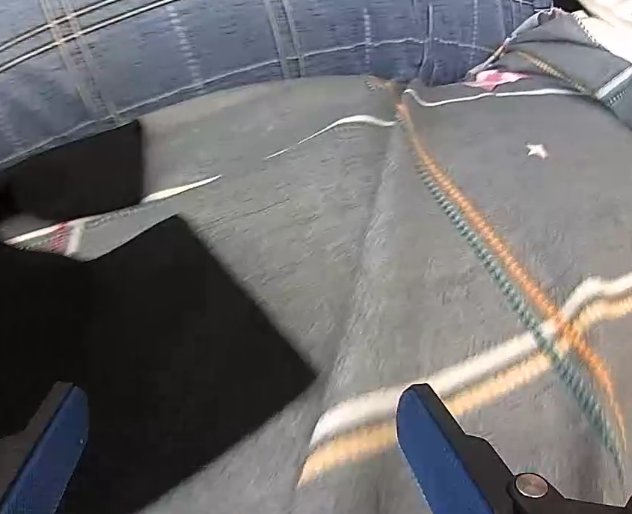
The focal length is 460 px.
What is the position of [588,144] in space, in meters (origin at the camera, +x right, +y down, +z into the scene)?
(0.190, -0.076, 0.271)

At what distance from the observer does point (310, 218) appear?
22.0cm

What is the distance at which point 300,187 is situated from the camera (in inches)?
9.43

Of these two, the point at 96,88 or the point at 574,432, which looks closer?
the point at 574,432

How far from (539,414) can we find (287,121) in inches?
9.47

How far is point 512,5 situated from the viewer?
40.8 centimetres

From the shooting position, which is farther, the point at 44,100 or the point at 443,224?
the point at 44,100

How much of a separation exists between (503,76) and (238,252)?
0.339m

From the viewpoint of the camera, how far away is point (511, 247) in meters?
0.200

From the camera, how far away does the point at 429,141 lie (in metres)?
0.265

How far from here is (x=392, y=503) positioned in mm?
127

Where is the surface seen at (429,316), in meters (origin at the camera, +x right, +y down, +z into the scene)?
(0.044, 0.022, 0.175)

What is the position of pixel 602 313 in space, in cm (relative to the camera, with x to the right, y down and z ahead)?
(12.5, 2.3, 17.1)

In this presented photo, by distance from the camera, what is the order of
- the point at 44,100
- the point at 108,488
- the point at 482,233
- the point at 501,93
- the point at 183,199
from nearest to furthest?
1. the point at 108,488
2. the point at 482,233
3. the point at 183,199
4. the point at 44,100
5. the point at 501,93

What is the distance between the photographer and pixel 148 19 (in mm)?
296

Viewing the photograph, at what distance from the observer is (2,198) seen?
0.788 ft

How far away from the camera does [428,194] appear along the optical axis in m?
0.225

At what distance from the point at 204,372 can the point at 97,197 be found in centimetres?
14.8

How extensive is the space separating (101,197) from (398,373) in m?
0.196

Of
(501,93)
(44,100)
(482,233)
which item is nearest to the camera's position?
(482,233)

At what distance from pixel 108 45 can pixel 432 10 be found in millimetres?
289

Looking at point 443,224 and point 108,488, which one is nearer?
point 108,488

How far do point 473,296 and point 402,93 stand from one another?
0.679 ft
